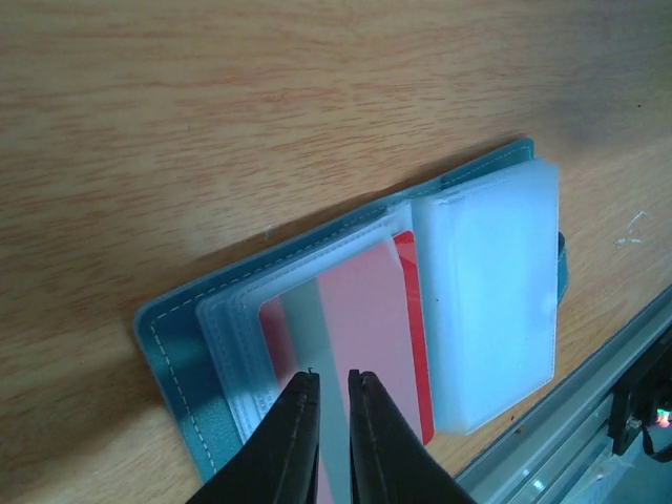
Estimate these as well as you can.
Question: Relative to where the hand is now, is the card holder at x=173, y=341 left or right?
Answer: Left.

